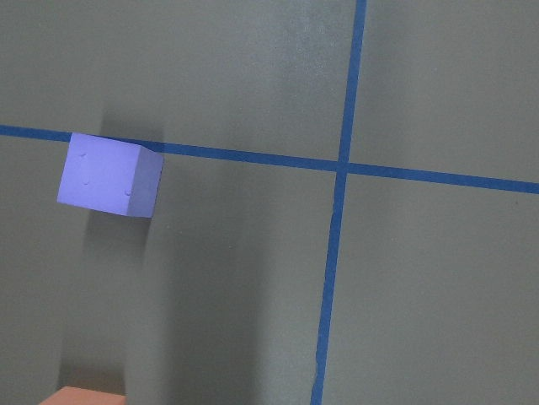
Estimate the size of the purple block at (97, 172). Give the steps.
Actual span ~ 8.1 cm
Edges: (64, 166), (157, 185)
Apparent span = sqrt((157 - 64)**2 + (185 - 166)**2) = 95 px
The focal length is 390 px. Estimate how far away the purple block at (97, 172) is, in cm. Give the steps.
Depth = focal length * actual span / apparent span = 390 * 8.1 / 95 = 33.3 cm
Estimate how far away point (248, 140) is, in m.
0.382
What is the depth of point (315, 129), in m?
0.379
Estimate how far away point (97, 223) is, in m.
0.383
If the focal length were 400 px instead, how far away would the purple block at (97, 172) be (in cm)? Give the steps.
Depth = focal length * actual span / apparent span = 400 * 8.1 / 95 = 34.1 cm
